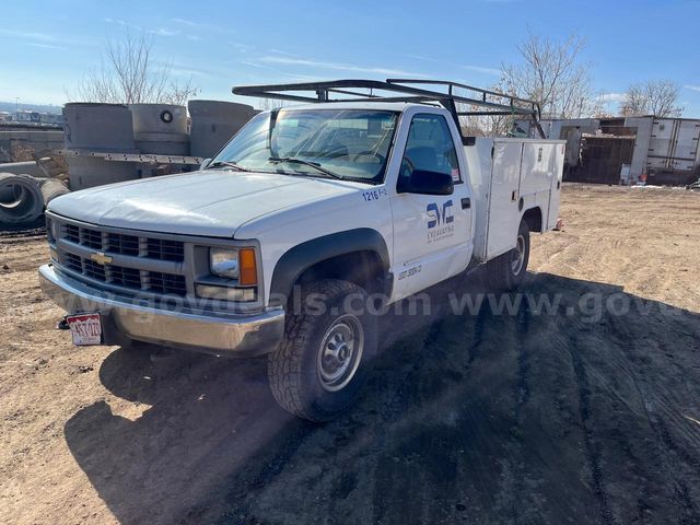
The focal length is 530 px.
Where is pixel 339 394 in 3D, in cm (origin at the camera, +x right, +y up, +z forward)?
(-7, -90, 361)

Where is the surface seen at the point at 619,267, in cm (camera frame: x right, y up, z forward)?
(415, -8, 815)

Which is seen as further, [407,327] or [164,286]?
[407,327]

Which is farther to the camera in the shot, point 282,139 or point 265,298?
point 282,139

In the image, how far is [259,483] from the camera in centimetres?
291

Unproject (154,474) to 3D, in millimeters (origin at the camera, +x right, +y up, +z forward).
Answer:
(-1090, -1181, 2955)

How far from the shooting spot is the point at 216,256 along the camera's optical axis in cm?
290

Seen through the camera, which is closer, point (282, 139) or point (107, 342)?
point (107, 342)

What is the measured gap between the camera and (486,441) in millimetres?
3371

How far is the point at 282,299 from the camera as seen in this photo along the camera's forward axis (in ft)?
9.80

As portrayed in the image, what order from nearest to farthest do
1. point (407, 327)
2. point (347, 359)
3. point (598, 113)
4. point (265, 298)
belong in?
1. point (265, 298)
2. point (347, 359)
3. point (407, 327)
4. point (598, 113)

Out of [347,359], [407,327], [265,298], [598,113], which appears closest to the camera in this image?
[265,298]

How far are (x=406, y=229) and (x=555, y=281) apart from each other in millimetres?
4106

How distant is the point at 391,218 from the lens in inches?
148

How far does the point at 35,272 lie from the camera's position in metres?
6.80

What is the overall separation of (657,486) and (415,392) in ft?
5.32

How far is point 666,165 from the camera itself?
2266 cm

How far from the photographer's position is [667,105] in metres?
57.7

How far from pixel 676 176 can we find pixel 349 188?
78.8 feet

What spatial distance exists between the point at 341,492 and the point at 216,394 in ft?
4.61

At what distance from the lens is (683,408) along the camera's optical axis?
12.8ft

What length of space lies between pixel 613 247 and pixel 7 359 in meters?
9.25

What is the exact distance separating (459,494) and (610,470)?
3.23 feet
